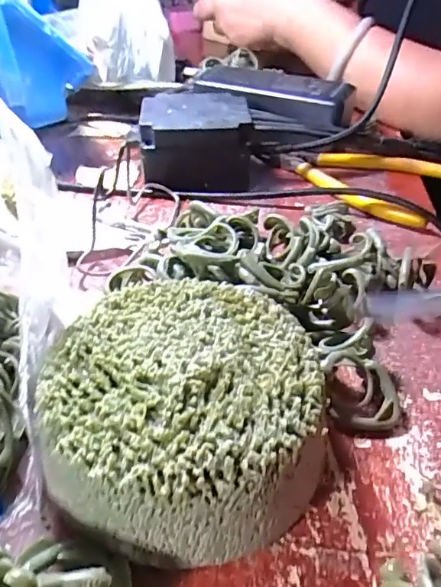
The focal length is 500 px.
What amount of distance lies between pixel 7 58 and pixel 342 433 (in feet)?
1.034

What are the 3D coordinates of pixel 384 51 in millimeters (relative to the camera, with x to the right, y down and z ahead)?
(147, -218, 453)

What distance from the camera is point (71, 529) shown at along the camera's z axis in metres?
0.166

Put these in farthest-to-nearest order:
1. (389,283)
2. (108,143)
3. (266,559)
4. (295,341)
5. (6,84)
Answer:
(108,143)
(6,84)
(389,283)
(295,341)
(266,559)

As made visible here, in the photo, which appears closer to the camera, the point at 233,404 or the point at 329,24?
the point at 233,404

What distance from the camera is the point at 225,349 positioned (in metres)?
0.182

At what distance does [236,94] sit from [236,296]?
0.247 metres

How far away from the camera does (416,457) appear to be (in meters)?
0.199

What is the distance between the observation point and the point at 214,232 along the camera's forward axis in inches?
10.30

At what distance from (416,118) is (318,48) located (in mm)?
131

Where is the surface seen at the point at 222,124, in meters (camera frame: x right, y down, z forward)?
(0.001, -0.115, 0.342)

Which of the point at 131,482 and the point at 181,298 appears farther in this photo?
the point at 181,298

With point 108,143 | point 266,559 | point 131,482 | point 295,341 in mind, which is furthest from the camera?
point 108,143

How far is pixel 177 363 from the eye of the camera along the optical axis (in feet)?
0.571

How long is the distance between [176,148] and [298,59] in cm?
25.6

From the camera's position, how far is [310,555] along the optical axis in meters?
0.169

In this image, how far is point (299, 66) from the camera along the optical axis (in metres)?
0.534

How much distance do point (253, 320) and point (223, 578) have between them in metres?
0.091

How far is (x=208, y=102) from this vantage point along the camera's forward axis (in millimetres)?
377

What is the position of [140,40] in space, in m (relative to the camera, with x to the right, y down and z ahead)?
(-0.072, -0.227, 0.447)

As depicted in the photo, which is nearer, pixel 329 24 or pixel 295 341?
pixel 295 341

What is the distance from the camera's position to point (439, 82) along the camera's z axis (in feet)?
1.383

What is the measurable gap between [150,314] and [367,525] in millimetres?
111
